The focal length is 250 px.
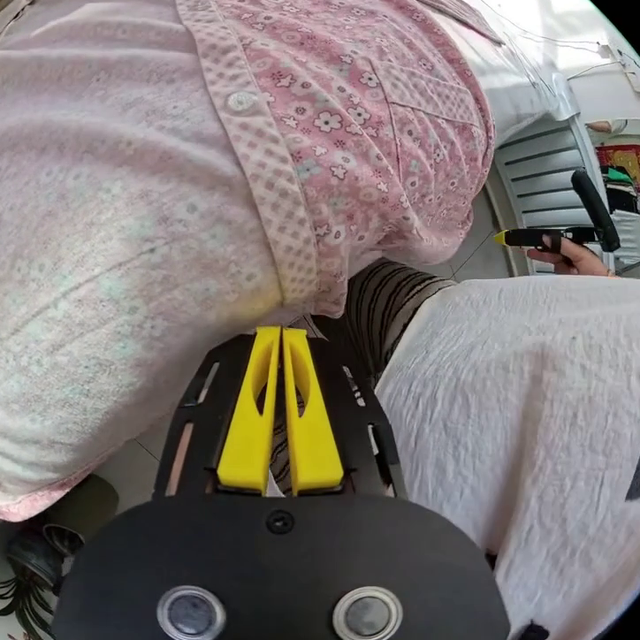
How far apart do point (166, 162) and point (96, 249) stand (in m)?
0.06

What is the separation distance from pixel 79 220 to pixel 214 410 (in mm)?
123

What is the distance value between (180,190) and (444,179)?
9.09 inches

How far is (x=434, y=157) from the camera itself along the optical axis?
0.608 feet

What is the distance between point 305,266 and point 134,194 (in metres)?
0.11

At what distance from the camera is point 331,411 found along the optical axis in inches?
3.16

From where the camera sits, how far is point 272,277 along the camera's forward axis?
15.0cm

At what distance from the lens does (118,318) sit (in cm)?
10.5

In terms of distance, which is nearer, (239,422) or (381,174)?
(239,422)

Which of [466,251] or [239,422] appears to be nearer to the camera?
[239,422]

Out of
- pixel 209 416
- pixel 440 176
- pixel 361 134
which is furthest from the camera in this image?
pixel 440 176

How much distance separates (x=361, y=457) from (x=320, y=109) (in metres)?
0.18

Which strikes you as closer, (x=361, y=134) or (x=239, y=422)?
(x=239, y=422)

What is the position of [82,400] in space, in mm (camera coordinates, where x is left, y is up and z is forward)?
(134, -46, 96)

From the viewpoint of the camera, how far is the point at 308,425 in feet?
0.24

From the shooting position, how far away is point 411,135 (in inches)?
6.37

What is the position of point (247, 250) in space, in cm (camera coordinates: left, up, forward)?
(4.0, 3.9, 13.3)

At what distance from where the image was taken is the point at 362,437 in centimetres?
7.3

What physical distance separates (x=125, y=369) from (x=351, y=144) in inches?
7.61

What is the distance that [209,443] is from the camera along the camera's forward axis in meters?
0.06

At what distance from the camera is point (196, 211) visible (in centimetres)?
11.2

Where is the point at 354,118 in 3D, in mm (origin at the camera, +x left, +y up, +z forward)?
(-27, 133, 135)

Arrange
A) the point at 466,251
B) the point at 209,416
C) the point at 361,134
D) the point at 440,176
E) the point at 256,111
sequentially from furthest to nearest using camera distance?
the point at 466,251
the point at 440,176
the point at 361,134
the point at 256,111
the point at 209,416
